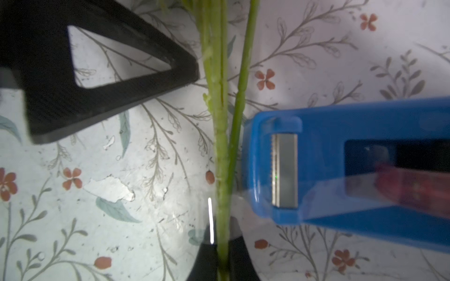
Could you work out how far sideways the hand has to go to line up with the floral table sheet at column 73, row 219 in millimeters?

left by 99 mm

How far is the floral table sheet at column 73, row 219 from where the picture was taken in millimeters?

103 mm

